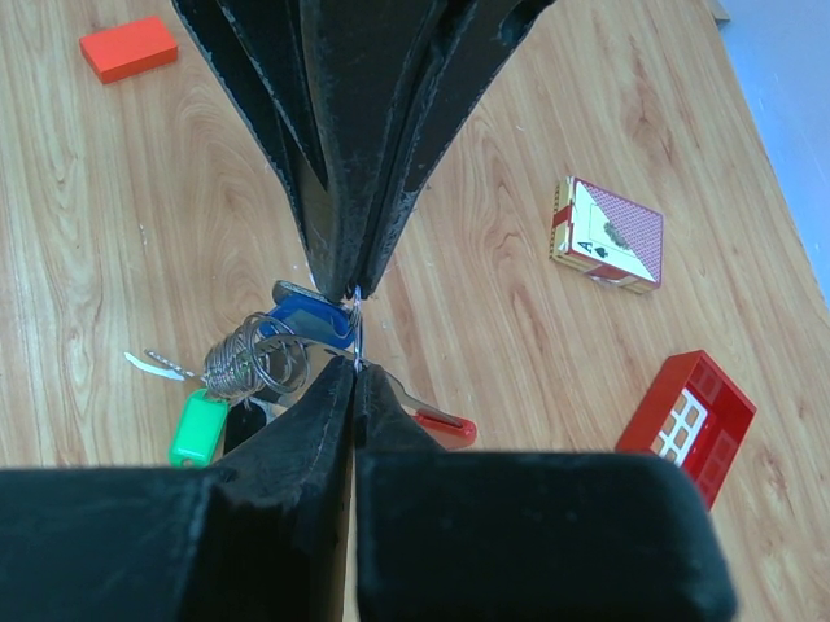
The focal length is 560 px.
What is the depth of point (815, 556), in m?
0.443
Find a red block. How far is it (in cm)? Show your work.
Position in the image: (130, 48)
Edges: (88, 62), (170, 35)
Apparent size = sqrt((170 - 88)^2 + (62 - 35)^2) = 86 px
Actual size ≈ 5.2 cm
Distance from the camera = focal length * actual size / apparent size = 560 * 5.2 / 86 = 33.9 cm
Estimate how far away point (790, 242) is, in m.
0.532
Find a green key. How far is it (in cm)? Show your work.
Position in the image: (199, 433)
Edges: (179, 424), (218, 437)
Apparent size = sqrt((218 - 179)^2 + (437 - 424)^2) = 41 px
Actual size ≈ 2.1 cm
Distance from the camera = focal length * actual size / apparent size = 560 * 2.1 / 41 = 28.7 cm
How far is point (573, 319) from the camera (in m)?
0.416
